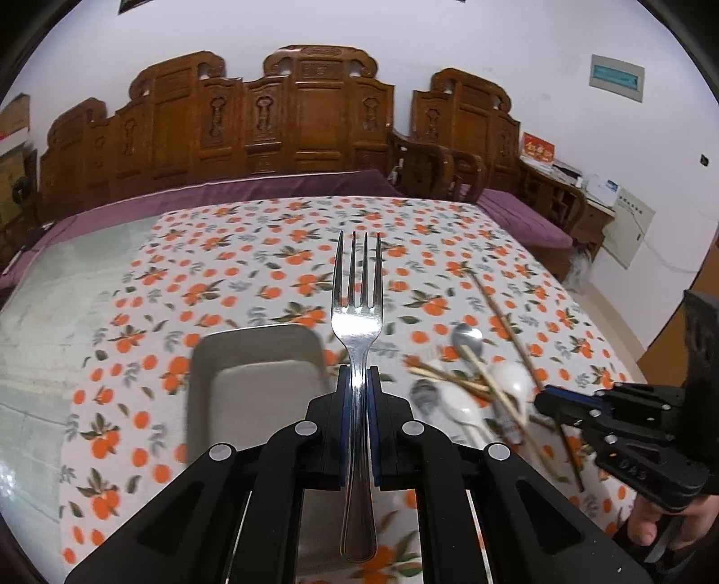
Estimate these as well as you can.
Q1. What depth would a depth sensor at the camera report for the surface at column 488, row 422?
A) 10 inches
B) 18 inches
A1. A

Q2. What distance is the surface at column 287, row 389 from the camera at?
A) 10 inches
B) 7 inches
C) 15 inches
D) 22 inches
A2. A

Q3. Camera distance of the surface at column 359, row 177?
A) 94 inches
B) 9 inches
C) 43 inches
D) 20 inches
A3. C

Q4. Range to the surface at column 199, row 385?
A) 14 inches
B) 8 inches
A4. B

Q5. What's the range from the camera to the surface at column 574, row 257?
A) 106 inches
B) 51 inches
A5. B

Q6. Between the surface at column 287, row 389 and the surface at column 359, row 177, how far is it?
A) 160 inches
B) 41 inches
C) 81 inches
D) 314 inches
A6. B

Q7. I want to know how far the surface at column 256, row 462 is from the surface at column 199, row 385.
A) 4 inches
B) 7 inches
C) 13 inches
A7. B

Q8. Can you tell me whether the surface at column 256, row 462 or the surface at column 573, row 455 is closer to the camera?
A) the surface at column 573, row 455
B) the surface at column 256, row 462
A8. B

